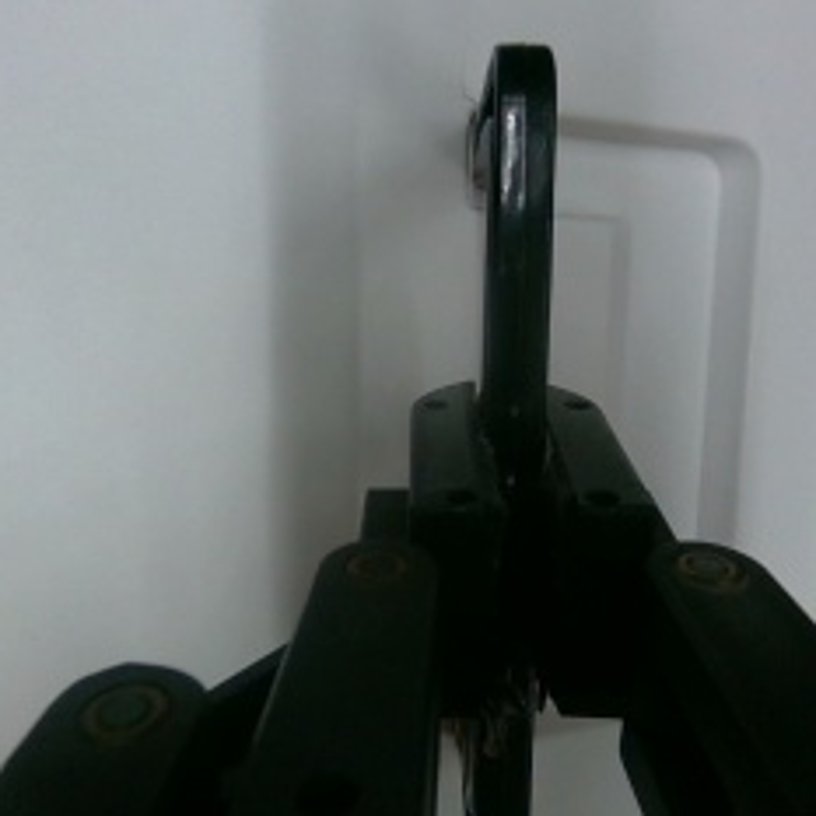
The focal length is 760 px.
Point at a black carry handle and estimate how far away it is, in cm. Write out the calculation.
Location: (513, 124)
Endpoints: (513, 47), (513, 481)
Size in pixels = 481 − 47 = 434 px
Actual size ≈ 4.9 cm
Depth = focal length × actual size ÷ size in pixels = 760 × 4.9 ÷ 434 = 8.6 cm
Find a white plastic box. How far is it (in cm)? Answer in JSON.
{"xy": [173, 222], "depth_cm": 25.5}
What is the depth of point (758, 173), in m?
0.329
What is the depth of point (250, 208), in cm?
26.3
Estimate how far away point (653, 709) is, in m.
0.074
